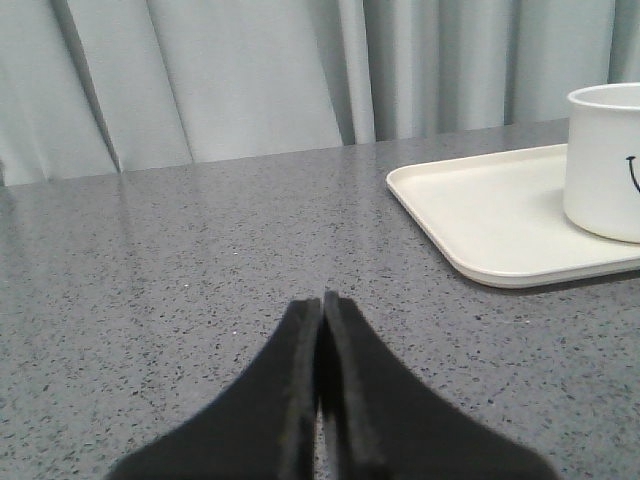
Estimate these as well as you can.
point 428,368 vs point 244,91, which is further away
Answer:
That would be point 244,91.
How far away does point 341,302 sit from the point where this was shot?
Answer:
It's 10.9 centimeters away.
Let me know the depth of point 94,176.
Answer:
57.5 centimeters.
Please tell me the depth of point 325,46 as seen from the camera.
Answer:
56.6 centimeters from the camera.
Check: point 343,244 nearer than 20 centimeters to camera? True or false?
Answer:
False
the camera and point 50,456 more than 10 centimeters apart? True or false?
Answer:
True
